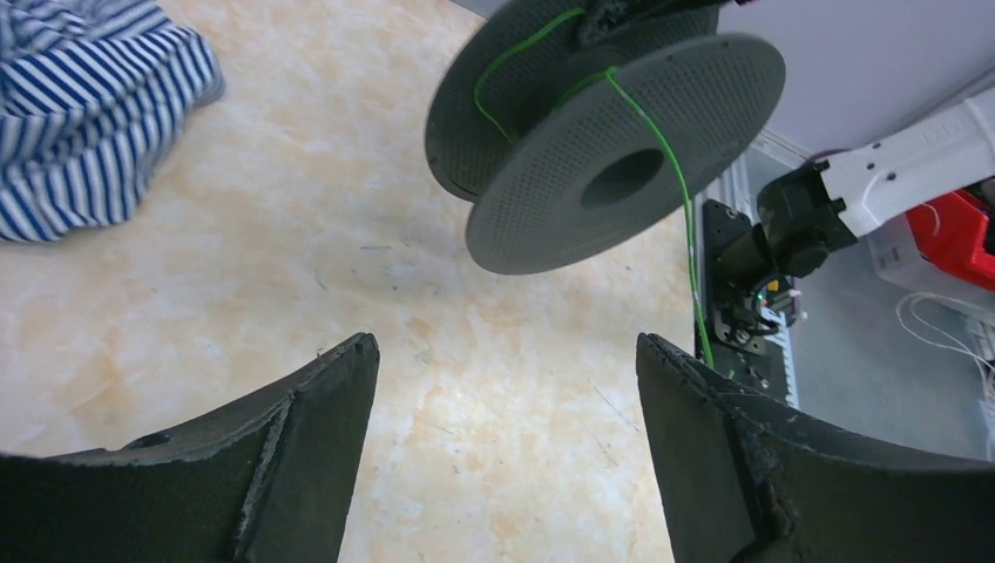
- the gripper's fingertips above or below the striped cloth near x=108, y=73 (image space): below
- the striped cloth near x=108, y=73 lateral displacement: 27.3 centimeters to the left
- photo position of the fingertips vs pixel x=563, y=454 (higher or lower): higher
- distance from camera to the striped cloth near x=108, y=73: 34.3 centimeters
